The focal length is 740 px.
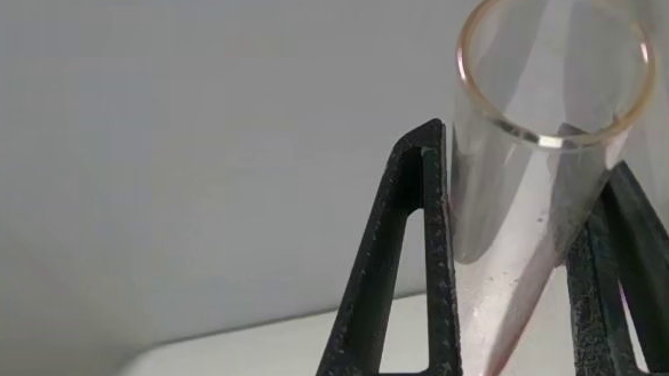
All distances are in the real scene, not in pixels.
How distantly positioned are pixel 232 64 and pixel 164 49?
3.3cm

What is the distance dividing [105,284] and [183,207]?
100 mm

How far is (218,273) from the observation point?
491mm

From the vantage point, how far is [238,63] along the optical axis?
368mm

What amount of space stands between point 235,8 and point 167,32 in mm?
36

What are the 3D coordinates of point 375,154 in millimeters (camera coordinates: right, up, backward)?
(24, 18, -403)

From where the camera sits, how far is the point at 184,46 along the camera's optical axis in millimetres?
364

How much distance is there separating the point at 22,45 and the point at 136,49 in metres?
0.054

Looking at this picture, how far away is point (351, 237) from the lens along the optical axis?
455 mm

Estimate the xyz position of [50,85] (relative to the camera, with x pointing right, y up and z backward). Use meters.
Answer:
(-0.140, 0.052, -0.390)

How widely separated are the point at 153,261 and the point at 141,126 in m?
0.116

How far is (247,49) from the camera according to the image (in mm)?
361

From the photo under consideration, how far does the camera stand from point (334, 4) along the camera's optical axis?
337mm

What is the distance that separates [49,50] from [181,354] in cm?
25.6

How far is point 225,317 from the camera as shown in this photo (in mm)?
527

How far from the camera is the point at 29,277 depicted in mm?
511

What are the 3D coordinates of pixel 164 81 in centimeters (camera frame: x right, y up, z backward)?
(-8.3, 5.3, -38.1)

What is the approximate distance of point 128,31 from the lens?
1.186 ft
